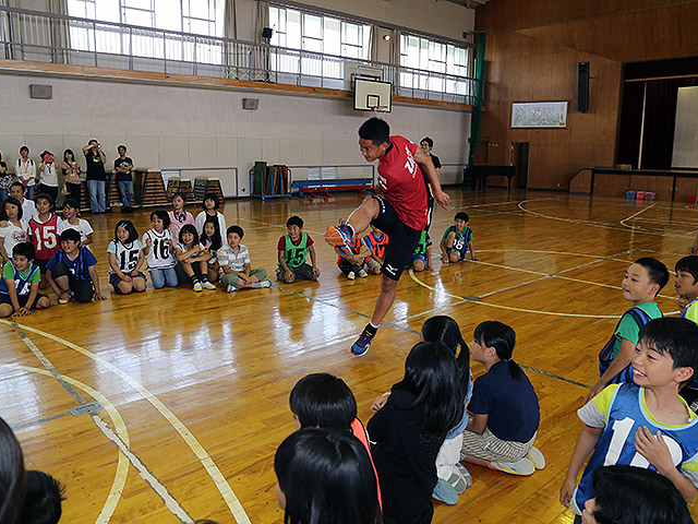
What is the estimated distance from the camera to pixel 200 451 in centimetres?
281

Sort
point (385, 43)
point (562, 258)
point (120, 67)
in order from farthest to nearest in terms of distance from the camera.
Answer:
point (385, 43), point (120, 67), point (562, 258)

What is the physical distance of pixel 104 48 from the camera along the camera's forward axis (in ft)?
42.9

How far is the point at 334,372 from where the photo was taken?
3820 millimetres

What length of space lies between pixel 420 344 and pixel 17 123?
1269 centimetres

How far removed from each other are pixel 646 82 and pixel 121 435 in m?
20.3

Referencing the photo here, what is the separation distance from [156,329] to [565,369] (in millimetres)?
3287

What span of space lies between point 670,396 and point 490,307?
12.3 feet

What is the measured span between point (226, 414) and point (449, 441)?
1.37 m

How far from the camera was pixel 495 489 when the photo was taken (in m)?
2.57

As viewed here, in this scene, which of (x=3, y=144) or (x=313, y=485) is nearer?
(x=313, y=485)

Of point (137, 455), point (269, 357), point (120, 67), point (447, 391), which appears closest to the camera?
point (447, 391)

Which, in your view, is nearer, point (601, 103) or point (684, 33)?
point (684, 33)

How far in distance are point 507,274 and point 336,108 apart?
1234cm

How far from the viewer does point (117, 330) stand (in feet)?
15.4

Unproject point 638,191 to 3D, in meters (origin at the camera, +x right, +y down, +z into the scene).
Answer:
(9.13, -2.22, 17.51)

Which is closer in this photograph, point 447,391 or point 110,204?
point 447,391

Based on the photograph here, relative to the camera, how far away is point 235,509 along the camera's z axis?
2.34 m

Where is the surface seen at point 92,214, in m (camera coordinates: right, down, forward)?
(-5.52, -1.02, 11.96)

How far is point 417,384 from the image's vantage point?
198 cm

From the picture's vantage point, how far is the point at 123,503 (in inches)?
93.1

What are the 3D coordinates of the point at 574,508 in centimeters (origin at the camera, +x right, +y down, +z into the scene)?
(74, 81, 183)

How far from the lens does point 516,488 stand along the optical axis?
257 centimetres
